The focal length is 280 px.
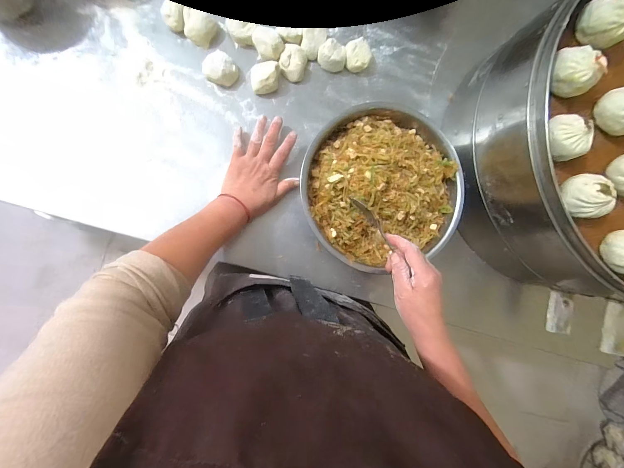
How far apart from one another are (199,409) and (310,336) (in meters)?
0.09

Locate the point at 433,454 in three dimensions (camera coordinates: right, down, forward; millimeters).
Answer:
(71, 130, 167)

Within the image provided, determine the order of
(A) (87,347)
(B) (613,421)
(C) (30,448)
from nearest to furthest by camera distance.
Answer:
1. (C) (30,448)
2. (A) (87,347)
3. (B) (613,421)

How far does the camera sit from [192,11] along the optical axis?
0.45 m

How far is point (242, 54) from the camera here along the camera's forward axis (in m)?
0.50

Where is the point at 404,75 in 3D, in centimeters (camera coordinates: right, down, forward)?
(17.2, -29.4, 52.7)

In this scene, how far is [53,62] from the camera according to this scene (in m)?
0.45

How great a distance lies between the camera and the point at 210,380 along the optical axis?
0.16 metres

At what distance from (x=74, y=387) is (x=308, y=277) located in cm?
35.0

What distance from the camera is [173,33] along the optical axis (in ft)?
1.53

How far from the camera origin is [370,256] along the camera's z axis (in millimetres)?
475

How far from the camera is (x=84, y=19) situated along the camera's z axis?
1.470 feet

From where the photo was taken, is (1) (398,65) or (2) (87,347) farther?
(1) (398,65)

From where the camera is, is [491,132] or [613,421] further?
[613,421]

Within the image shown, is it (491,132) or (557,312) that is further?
(557,312)

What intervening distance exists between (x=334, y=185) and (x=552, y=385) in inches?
74.94

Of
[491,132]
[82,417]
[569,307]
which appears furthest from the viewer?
[569,307]

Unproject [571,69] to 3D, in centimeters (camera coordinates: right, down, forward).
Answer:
(32.2, -20.4, 35.2)

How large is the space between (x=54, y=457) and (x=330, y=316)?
21.5 cm

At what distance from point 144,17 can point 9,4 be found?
17.6 cm

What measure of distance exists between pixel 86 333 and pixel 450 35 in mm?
715

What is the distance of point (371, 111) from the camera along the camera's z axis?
1.458 ft

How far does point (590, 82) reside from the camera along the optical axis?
355mm
